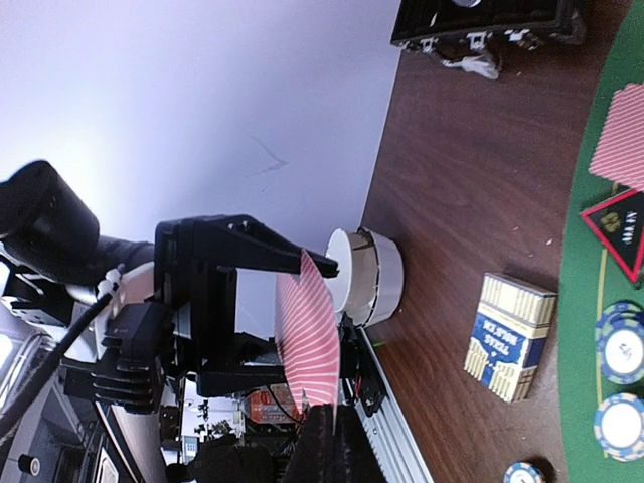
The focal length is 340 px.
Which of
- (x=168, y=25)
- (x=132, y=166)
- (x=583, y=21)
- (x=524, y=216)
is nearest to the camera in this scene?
(x=583, y=21)

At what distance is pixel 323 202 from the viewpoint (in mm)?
629

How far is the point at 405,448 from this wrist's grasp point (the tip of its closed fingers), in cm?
37.5

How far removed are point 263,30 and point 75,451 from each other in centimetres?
528.8

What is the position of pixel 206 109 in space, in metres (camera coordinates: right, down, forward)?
(-0.200, -0.216, 0.518)

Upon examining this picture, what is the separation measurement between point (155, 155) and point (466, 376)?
57.1 centimetres

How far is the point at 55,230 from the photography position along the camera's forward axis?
0.501ft

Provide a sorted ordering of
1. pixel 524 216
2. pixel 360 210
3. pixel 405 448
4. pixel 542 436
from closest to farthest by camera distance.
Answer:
pixel 542 436 → pixel 524 216 → pixel 405 448 → pixel 360 210

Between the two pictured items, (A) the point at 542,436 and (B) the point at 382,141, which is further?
(B) the point at 382,141

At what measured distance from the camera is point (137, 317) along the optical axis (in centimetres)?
13.1

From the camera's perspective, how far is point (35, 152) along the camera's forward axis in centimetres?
47.1

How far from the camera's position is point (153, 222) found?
0.588 meters

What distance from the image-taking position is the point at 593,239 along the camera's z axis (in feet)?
0.594

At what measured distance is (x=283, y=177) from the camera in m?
0.598

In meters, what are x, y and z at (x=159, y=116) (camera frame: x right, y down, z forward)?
(-0.283, -0.208, 0.505)

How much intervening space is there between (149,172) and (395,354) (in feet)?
1.657

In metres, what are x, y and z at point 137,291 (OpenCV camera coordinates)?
(-0.102, 0.028, 0.164)

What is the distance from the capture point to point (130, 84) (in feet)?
1.526

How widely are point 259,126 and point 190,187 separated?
0.540 ft

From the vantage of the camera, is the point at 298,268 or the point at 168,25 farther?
the point at 168,25

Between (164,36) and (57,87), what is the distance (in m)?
0.219

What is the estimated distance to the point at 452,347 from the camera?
1.074 feet

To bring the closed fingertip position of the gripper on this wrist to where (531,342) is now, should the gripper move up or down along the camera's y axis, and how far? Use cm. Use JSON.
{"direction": "down", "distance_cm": 2.1}

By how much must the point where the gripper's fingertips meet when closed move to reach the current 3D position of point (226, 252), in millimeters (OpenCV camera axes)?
(-55, -48, 86)

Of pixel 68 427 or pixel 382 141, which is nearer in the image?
pixel 382 141

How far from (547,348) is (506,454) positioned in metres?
0.104

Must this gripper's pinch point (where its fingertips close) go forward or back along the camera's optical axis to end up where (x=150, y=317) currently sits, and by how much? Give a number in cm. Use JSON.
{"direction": "forward", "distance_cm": 4.1}
